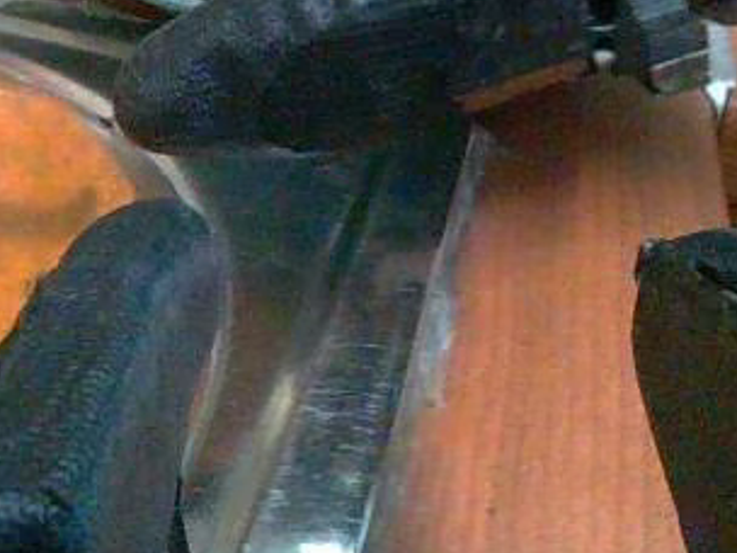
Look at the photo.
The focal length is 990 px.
Point (158, 56) further away than point (721, 107)? Answer in JSON.
Answer: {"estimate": false}
Is distance camera to point (716, 355) smaller than 200 millimeters? Answer in JSON.
Answer: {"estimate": true}
Compute the depth of point (711, 187) in camera coordinates. Use millimeters. Roughly is fine. Answer in JSON.
Answer: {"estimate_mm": 250}
